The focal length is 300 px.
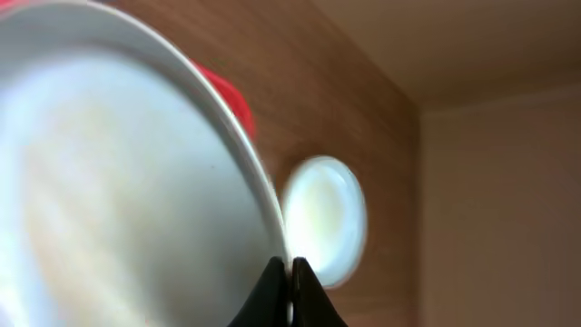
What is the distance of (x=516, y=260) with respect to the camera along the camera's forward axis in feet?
2.014

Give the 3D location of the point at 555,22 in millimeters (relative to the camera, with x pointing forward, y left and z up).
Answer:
(496, -453, 237)

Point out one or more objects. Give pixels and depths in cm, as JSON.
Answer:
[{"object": "white plate", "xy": [119, 183], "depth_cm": 12.9}]

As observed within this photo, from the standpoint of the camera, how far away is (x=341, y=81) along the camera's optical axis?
21.74 inches

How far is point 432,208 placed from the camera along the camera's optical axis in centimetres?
74.9

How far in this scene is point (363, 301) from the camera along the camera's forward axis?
53.5cm

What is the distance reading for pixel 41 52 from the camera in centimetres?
11.5

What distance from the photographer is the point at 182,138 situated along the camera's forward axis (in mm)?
123

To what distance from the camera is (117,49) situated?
11.5cm

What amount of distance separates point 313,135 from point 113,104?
368 mm

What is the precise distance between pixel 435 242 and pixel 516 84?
0.415 metres

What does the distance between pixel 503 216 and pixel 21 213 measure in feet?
2.596

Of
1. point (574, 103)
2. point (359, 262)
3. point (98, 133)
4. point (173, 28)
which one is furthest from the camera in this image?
point (574, 103)

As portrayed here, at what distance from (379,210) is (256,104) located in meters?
0.369

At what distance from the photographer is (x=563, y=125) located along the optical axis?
604 millimetres

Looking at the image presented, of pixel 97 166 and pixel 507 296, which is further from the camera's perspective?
pixel 507 296

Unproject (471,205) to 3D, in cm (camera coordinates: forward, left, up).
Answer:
(69.1, -43.4, -10.3)

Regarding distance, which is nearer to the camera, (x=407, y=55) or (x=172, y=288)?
(x=172, y=288)
